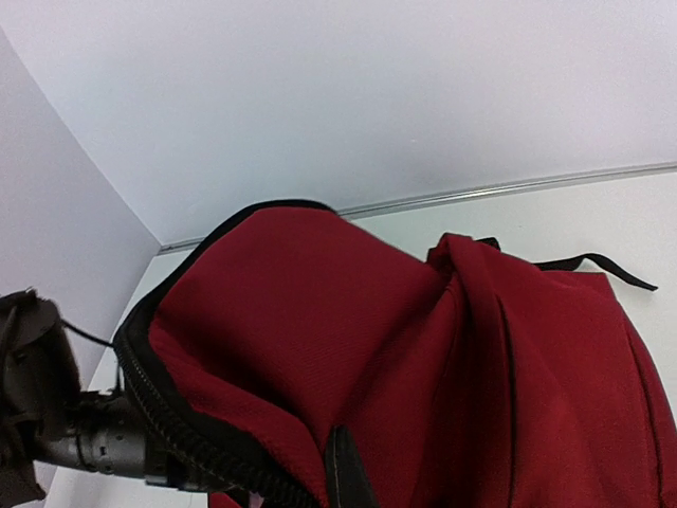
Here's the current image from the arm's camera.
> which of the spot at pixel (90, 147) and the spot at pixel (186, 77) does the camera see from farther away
The spot at pixel (90, 147)
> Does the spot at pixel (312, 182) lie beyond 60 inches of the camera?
No
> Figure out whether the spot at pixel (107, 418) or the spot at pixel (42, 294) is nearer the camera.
The spot at pixel (107, 418)
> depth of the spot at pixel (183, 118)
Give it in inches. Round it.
Roughly 22 inches
